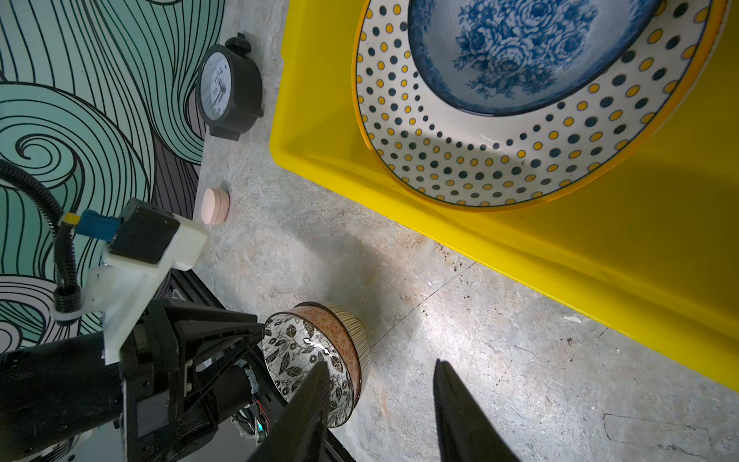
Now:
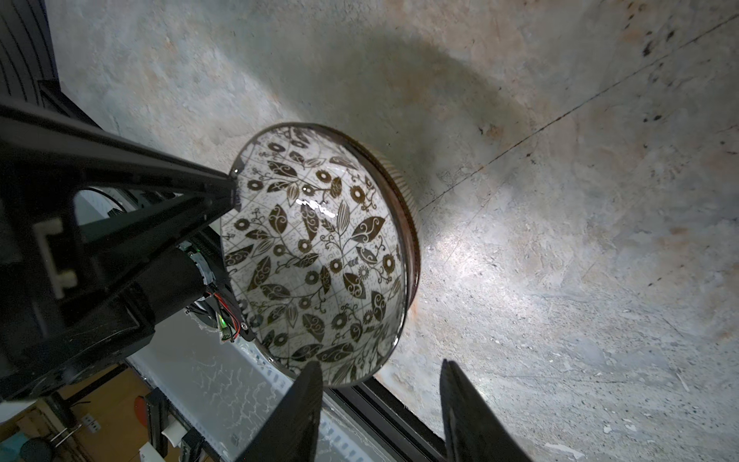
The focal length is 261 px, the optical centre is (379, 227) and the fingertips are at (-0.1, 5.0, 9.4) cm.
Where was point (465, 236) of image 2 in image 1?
[404, 356]
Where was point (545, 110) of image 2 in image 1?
[425, 290]
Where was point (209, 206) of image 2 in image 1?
[251, 340]
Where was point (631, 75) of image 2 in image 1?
[453, 278]
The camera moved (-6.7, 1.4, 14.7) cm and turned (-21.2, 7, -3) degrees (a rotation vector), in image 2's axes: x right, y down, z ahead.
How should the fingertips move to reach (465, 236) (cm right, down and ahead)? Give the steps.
In image 1: (404, 356)
Lens distortion: small
Without the rotation = (404, 356) rotated by (21.2, -7, 3) degrees = (367, 250)
Disparity in x = 367 - 465 = -98 px
Pixels from centre = 367 - 379 = -12 px
Depth = (focal length · move right - pixels from centre · move ahead) / disparity = (261 · (-6.7) - (-12) · 14.7) / (-98) = (-1748.7 - (-176.4)) / (-98) = -1572.3 / (-98) = 16.0 cm
Right of the camera = (x - centre x) · depth / focal length = (465 - 379) · 16.0 / 261 = 5.3 cm
Down from the camera = (y - centre y) · depth / focal length = (236 - 227) · 16.0 / 261 = 0.6 cm
Offset = (right, down, depth) - fingertips = (5.3, 0.6, 16.0) - (-0.1, 5.0, 9.4) = (5.4, -4.4, 6.6) cm
Between the fingers? no
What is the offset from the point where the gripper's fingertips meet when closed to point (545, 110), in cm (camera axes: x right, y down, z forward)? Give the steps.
In image 1: (425, 290)
Lens distortion: small
Without the rotation = (425, 290) rotated by (21.2, -7, 3) degrees = (391, 193)
Disparity in x = 391 - 545 = -154 px
Pixels from centre = 391 - 379 = 12 px
Depth = (focal length · move right - pixels from centre · move ahead) / disparity = (261 · (-6.7) - 12 · 14.7) / (-154) = (-1748.7 - 176.4) / (-154) = -1925.1 / (-154) = 12.5 cm
Right of the camera ≈ 7.9 cm
Down from the camera ≈ -5.3 cm
Offset = (right, down, depth) - fingertips = (7.9, -5.3, 12.5) - (-0.1, 5.0, 9.4) = (8.0, -10.3, 3.1) cm
Between the fingers? no
